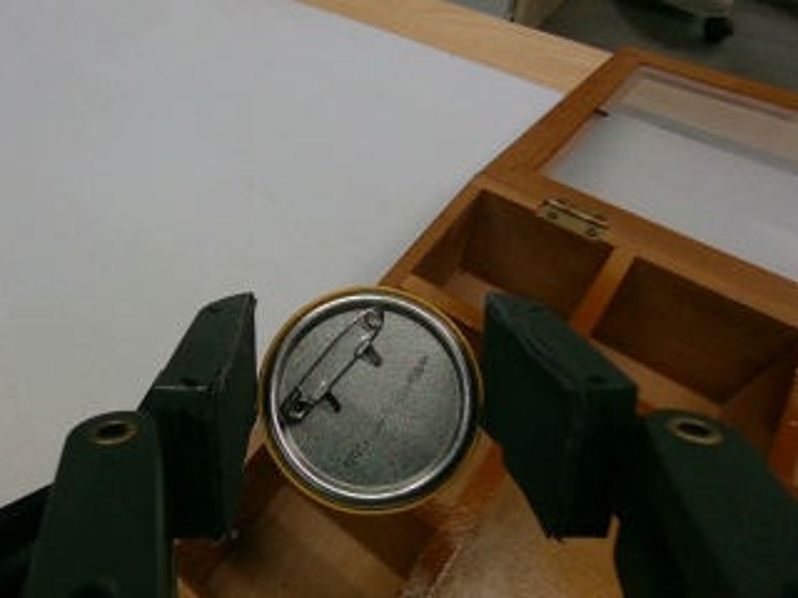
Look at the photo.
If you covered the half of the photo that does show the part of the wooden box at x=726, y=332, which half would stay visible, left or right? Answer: Left
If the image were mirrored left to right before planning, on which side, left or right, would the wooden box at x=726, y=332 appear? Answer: Left
